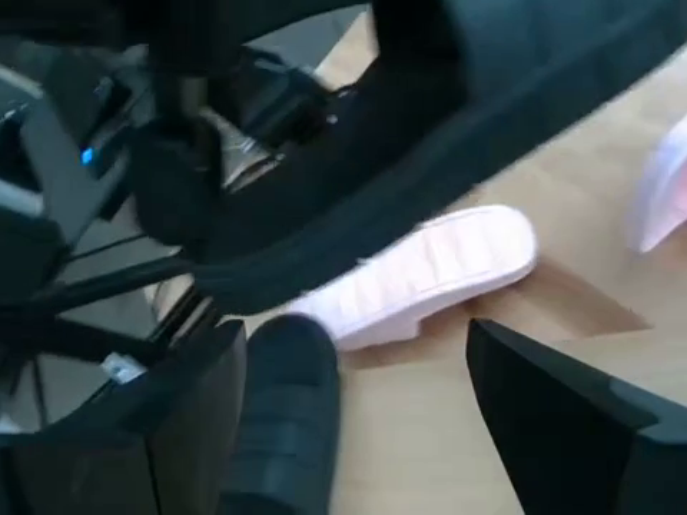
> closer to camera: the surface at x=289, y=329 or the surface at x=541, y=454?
surface at x=541, y=454
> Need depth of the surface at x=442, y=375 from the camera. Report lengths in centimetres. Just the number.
28.7
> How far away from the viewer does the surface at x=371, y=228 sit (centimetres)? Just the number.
18.4
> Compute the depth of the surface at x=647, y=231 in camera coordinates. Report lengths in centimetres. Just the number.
35.2
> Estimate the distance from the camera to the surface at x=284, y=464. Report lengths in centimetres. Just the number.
26.9
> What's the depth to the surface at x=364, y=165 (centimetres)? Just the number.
19.1
